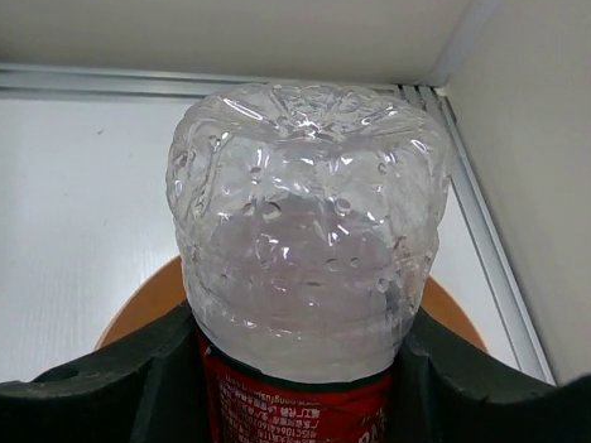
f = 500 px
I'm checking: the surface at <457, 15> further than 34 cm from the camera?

Yes

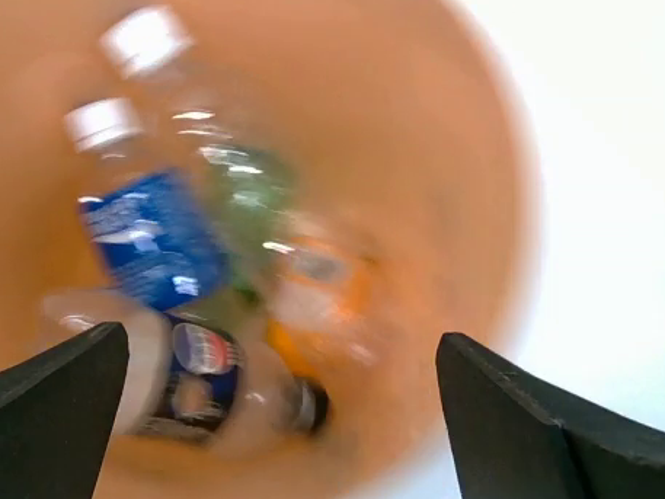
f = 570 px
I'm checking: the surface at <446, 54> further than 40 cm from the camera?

No

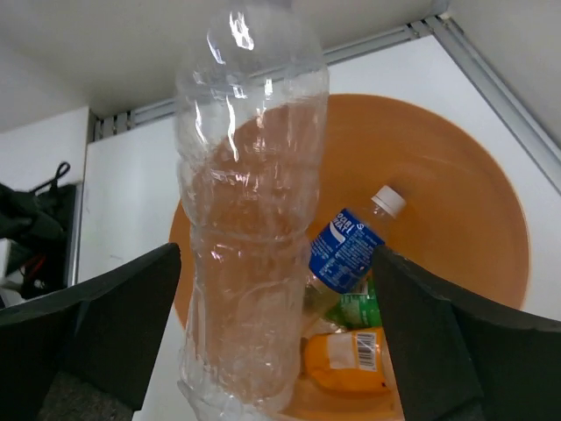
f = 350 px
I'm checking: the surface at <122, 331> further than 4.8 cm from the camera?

Yes

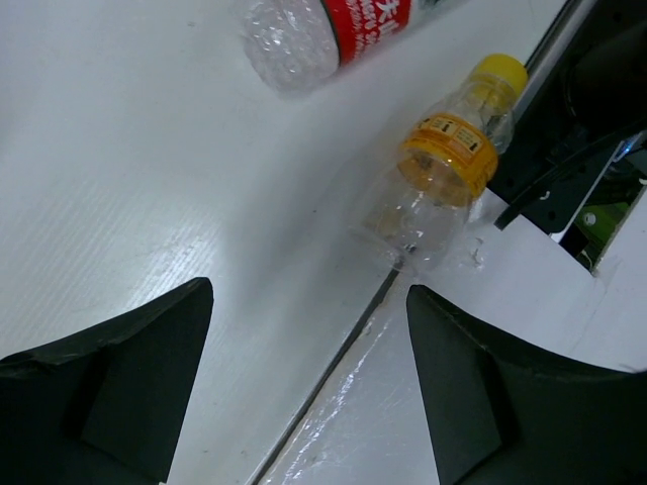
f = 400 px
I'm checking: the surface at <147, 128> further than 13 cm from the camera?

Yes

